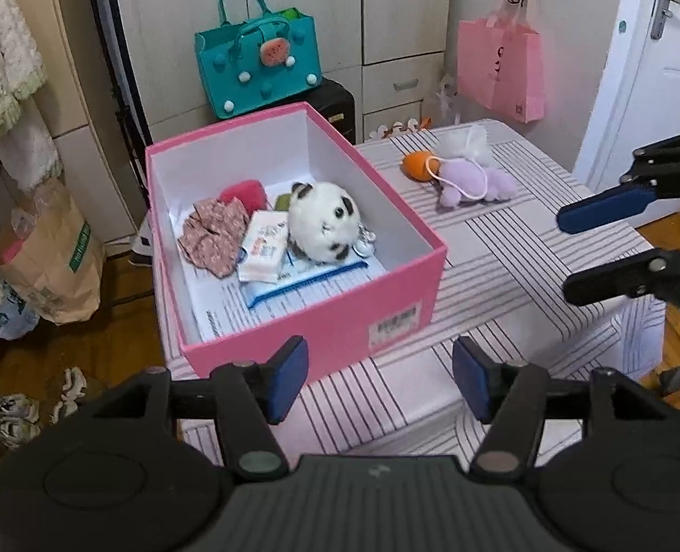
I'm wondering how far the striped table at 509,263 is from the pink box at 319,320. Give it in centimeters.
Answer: about 25.7 cm
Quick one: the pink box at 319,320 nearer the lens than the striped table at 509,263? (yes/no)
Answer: yes
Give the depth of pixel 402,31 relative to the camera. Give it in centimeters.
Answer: about 115.4 cm
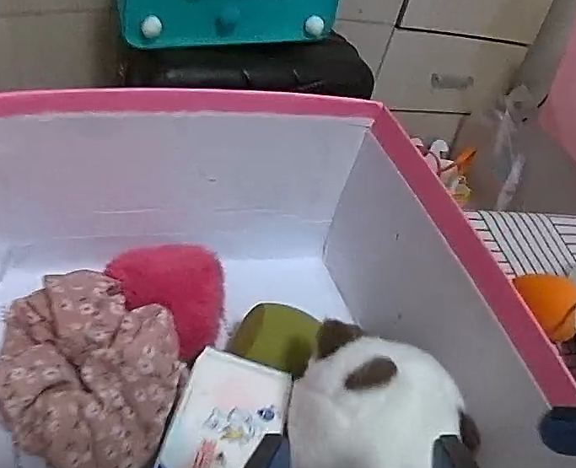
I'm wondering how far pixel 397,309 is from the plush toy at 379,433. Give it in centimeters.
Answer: about 10.5 cm
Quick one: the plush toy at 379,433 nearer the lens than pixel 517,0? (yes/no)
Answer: yes
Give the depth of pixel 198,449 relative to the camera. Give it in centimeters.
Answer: about 22.5 cm
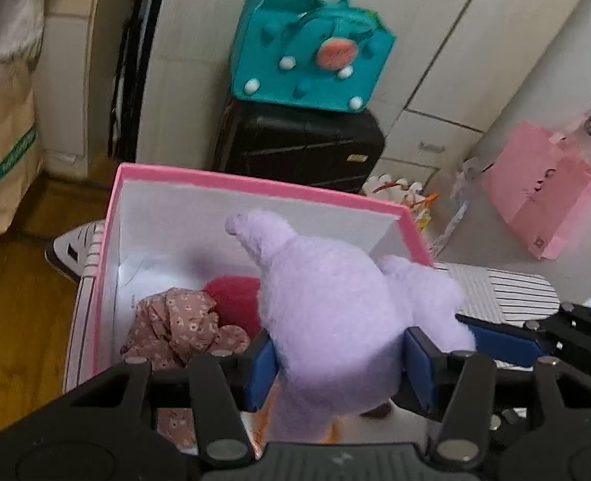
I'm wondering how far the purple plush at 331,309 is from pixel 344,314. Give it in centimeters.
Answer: about 0.5 cm
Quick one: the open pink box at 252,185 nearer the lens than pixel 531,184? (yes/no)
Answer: yes
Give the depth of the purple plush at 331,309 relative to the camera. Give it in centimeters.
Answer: about 13.5 cm
